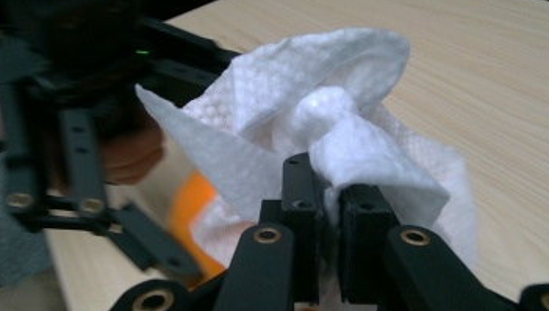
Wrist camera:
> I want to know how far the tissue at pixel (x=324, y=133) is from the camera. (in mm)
Looks like 96 millimetres.
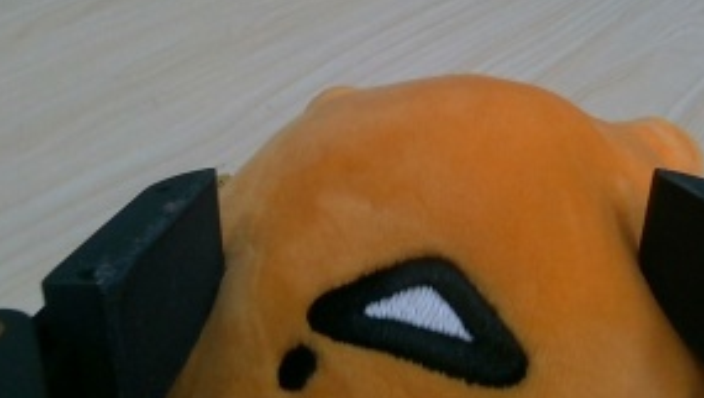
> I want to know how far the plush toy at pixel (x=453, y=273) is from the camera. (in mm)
Looks like 89 millimetres.
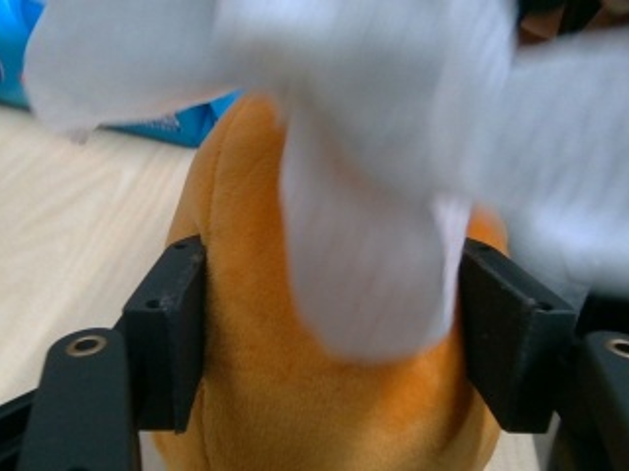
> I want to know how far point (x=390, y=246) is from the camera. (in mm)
Looks like 78 millimetres.
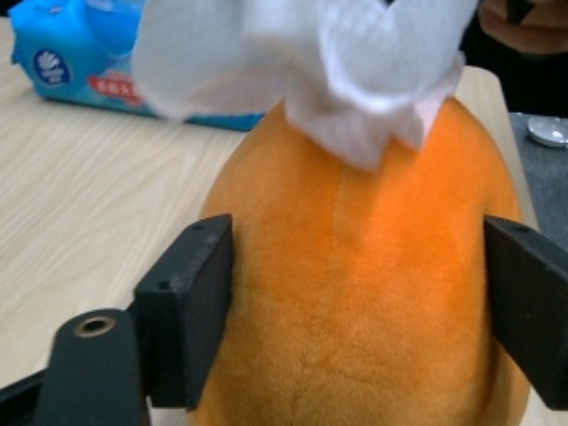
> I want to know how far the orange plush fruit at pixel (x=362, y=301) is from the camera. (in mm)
Looks like 79 millimetres.
